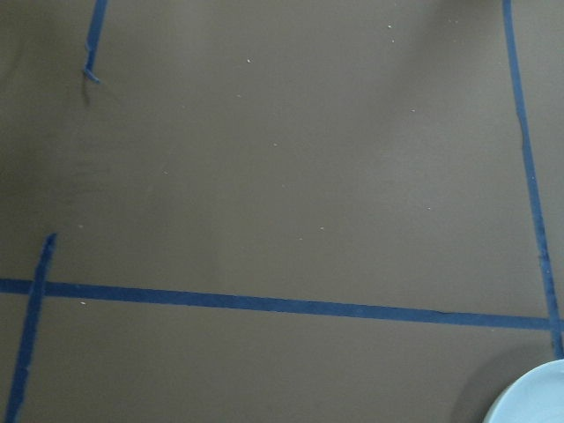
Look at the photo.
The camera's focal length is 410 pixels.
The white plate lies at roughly 31 cm from the camera.
